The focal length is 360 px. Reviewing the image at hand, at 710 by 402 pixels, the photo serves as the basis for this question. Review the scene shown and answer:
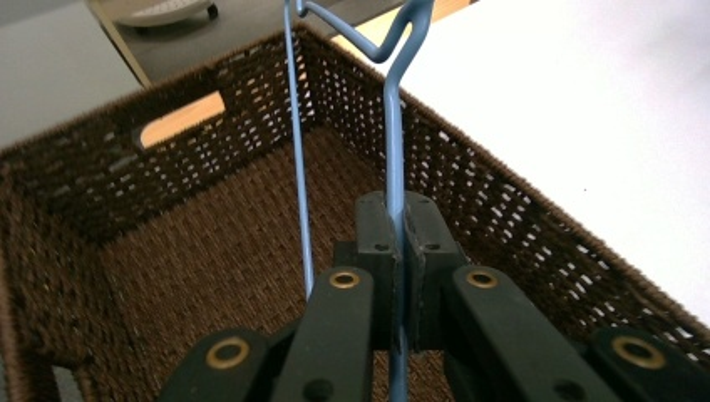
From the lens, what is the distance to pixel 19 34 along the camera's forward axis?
0.998 meters

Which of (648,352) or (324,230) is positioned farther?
(324,230)

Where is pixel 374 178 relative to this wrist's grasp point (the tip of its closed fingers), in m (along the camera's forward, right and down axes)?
(0.241, 0.009, -0.030)

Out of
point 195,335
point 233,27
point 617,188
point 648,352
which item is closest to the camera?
point 648,352

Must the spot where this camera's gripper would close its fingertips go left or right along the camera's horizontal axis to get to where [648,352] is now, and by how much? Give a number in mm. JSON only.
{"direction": "right", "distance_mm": 37}

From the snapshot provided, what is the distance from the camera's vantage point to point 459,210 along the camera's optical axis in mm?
271

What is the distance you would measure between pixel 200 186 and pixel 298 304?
0.158 meters

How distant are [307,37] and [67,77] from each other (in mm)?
1203

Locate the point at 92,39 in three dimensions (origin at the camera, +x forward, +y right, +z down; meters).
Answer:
(1.111, -0.809, -0.500)

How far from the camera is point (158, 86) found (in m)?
0.280

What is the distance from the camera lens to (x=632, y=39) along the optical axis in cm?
47.5

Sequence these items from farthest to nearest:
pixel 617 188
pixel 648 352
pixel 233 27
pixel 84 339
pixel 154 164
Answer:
pixel 233 27 > pixel 617 188 > pixel 154 164 > pixel 84 339 > pixel 648 352

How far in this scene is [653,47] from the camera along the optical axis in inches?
18.19

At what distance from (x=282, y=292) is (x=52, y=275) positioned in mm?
153

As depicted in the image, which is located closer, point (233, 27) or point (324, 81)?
point (324, 81)

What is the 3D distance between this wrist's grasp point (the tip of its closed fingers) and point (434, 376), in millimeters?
192

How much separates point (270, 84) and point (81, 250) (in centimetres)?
21.1

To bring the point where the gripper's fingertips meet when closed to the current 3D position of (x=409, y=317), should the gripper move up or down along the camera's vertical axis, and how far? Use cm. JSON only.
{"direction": "down", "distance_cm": 2.0}

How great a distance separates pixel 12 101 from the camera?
1071 millimetres

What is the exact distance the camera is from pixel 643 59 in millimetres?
451

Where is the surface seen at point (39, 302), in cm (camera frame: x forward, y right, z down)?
(20.5, -18.0, 5.7)

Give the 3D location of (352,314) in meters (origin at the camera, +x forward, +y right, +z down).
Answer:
(0.063, 0.000, 0.020)

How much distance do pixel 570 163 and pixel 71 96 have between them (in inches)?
55.62

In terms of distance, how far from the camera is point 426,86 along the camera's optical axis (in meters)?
0.444

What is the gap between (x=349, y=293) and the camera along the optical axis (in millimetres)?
68

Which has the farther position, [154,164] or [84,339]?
[154,164]

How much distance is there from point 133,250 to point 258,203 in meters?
0.118
